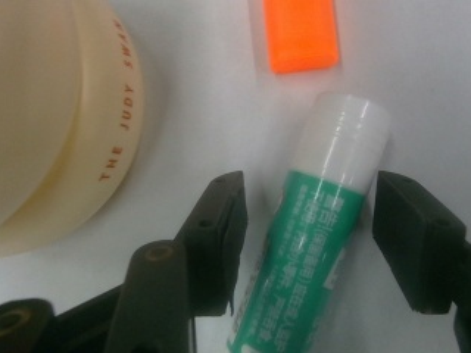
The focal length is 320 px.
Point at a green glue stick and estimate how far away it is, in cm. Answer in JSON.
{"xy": [339, 153], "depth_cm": 9.2}
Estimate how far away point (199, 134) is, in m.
0.121
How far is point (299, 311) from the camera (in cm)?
9.2
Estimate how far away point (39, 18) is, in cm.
6.9
